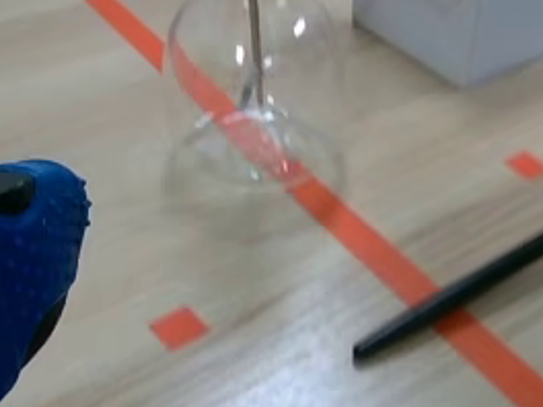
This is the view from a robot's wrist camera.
depth check: pixel [184, 77] beyond pixel [70, 208]? Reply YES or NO. YES
Quick one: depth of pixel [105, 346]? Tell me briefly. Maybe 13.6 inches.
Not the pixel distance, the real one: how far is pixel [500, 142] from pixel [70, 208]? Tell me briefly. They're about 15.0 inches apart.
For this image, determine the depth of pixel [422, 276]. Tell me briefly. Estimated at 14.8 inches.
I'd like the distance from the camera to pixel [527, 227]. Tell me briefly. Approximately 15.9 inches.
Next, the distance between pixel [527, 227] and pixel [105, 346]. Tell me briefly. Just about 8.4 inches.
What's the straight distance from pixel [422, 276] over to pixel [114, 105]? Tell me briefly. Approximately 8.6 inches.
